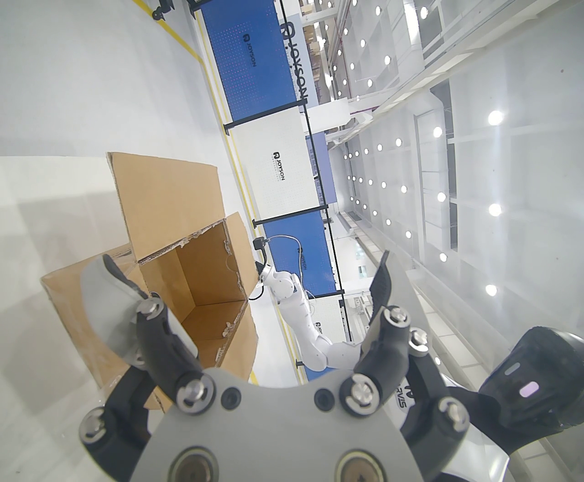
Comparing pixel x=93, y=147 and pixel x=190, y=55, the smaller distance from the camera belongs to pixel x=93, y=147.
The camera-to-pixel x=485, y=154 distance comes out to 12.9 ft.
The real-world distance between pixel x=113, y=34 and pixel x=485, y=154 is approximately 18.8 ft.
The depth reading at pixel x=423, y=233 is 19.6 ft.
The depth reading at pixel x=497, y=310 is 13.8 ft.
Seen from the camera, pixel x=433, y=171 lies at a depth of 17.1 ft.
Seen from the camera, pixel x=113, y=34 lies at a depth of 4.1 ft.
